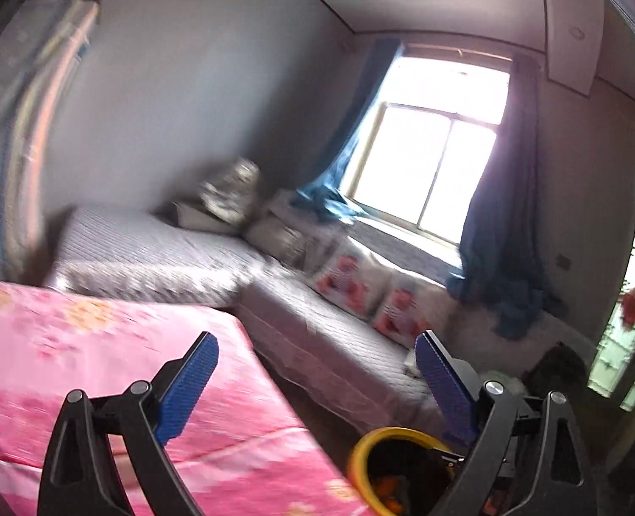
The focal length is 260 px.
<question>In this picture, how far from the camera is the point at <287, 260>, in cm?</question>
<answer>172 centimeters</answer>
<question>I want to know how far the point at <193, 282> is from the camera. Answer in cm.</question>
<answer>108 centimeters</answer>
<question>Find the depth of the point at <340, 267>. Answer in cm.</question>
<answer>148 centimeters</answer>
<question>Is the point at <330, 48> set back farther from the camera than the point at <123, 219>?</question>
<answer>yes</answer>
<question>Tell me the distance from the viewpoint to the point at <186, 279>. Answer in cm.</question>
<answer>105 centimeters</answer>
<question>Give me the range from the camera to the point at <274, 279>. Answer in cm.</question>
<answer>141 centimeters</answer>
<question>Using depth, how far is the point at <186, 279> from the point at <340, 267>, in cm?</question>
<answer>83 centimeters</answer>
